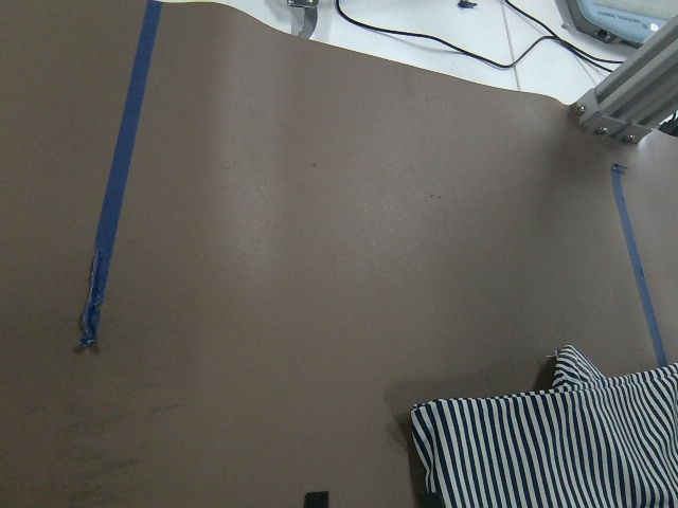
the point at (459, 277) depth (mm) = 345
sensor-to-point at (202, 204) distance (mm) = 305
the point at (306, 425) depth (from camera) (mm) = 274
the point at (306, 425) ↔ the point at (202, 204) distance (mm) = 146
the point at (194, 96) z-depth (mm) = 333
measured depth of the point at (538, 308) (mm) = 357
